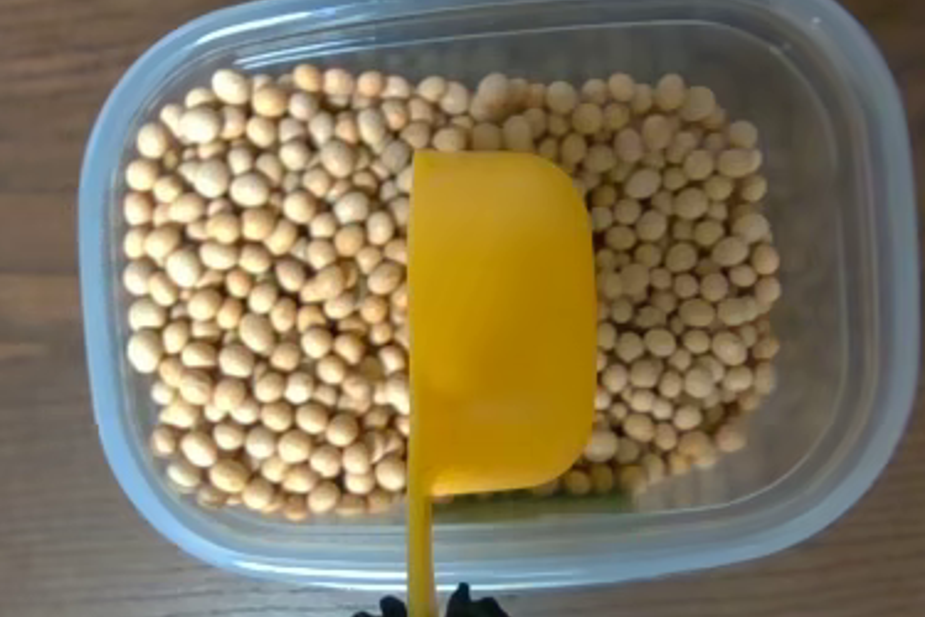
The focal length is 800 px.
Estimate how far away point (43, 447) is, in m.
0.242
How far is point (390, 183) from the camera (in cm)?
17.2
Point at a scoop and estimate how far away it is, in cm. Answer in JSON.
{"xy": [499, 220], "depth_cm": 13.5}
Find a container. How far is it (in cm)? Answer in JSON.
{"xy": [719, 20], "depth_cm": 15.3}
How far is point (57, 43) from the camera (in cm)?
23.7
